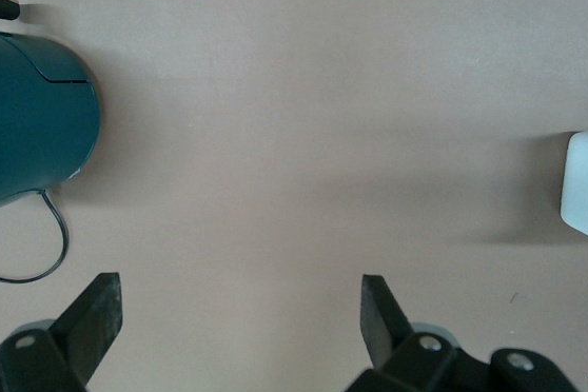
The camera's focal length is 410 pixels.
<question>Sideways distance, fingertips to the large dark teal cylinder in millimetres?</question>
<answer>left by 255 millimeters</answer>
<question>how much up/down does the arm need to go, in the end effector's frame, to face the large dark teal cylinder straight on
In millimetres, please.</question>
<answer>up by 76 millimeters</answer>
<question>What is the remaining forward travel for the fingers to reach the large dark teal cylinder in millimetres?</question>
<answer>268 millimeters</answer>
